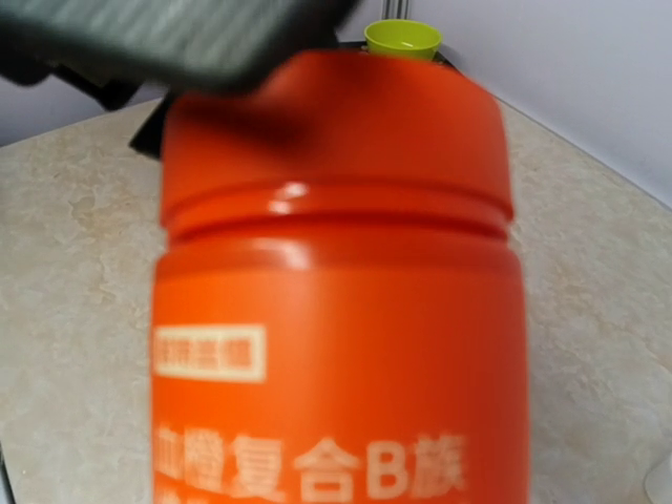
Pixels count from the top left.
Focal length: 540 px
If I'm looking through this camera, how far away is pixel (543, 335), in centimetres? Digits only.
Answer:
43.5
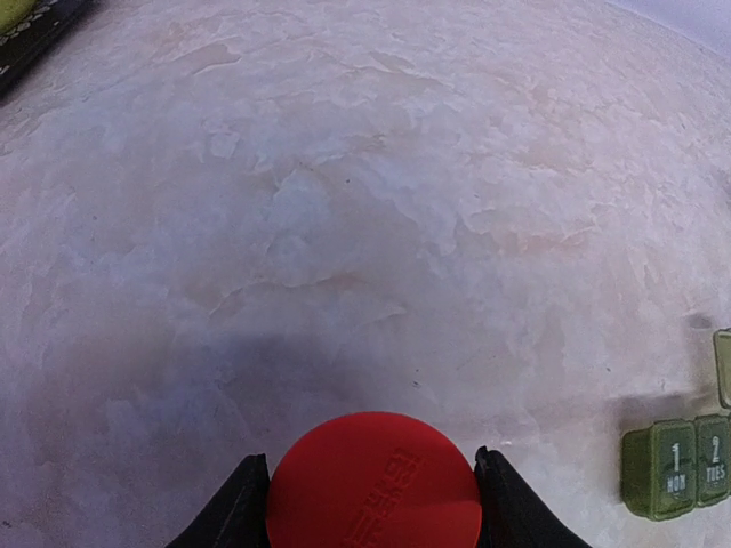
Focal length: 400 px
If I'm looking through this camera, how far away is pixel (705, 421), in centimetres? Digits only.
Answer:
12.4
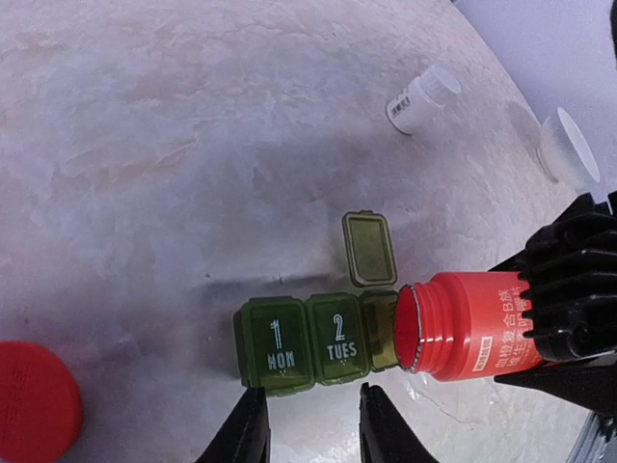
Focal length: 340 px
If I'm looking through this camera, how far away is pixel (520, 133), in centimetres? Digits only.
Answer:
39.9
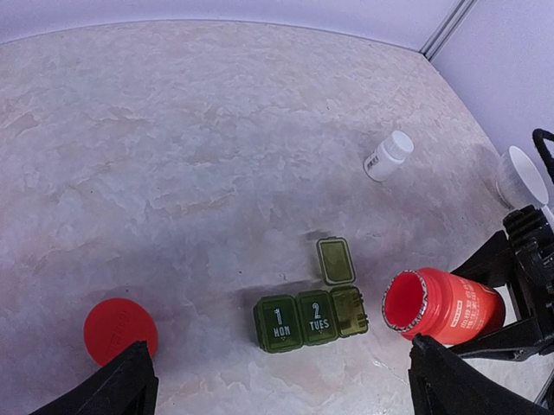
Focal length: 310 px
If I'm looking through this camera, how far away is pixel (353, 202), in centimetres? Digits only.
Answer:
31.3
